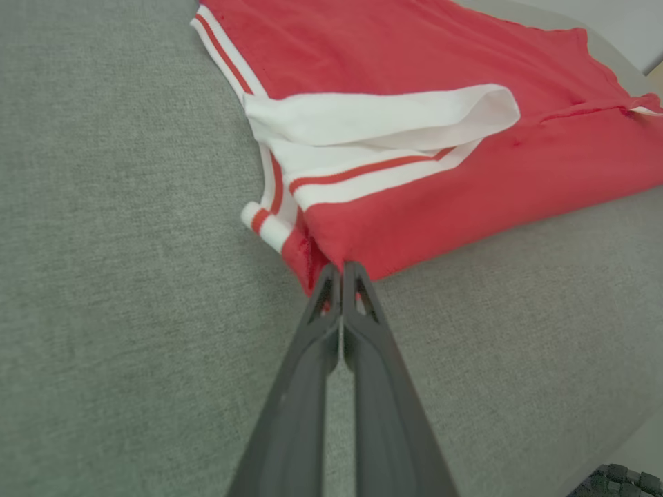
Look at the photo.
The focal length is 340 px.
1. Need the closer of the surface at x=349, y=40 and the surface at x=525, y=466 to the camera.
surface at x=525, y=466
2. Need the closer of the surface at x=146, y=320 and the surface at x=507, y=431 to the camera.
surface at x=146, y=320
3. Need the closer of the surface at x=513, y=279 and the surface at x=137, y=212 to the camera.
surface at x=137, y=212
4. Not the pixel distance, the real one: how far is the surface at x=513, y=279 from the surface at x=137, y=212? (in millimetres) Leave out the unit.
179
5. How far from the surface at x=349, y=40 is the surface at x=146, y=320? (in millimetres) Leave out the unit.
185
